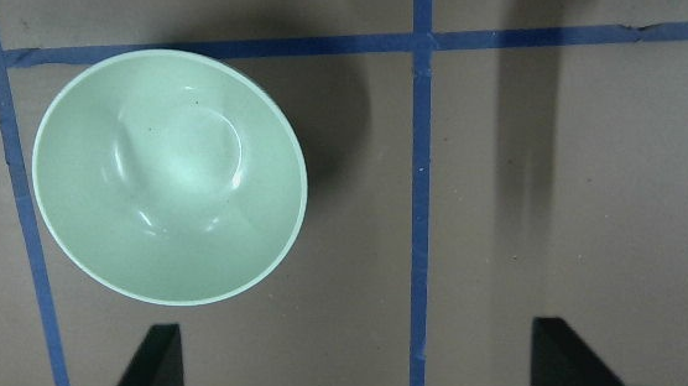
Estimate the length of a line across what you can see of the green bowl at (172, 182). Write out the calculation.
Real size ≈ 13.3 cm
Opposite edges: (72, 80), (266, 274)
Size in pixels = √((266 − 72)² + (274 − 80)²) = 274 px
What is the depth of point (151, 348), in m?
0.13
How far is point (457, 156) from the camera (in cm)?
32.7
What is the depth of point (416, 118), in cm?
32.2
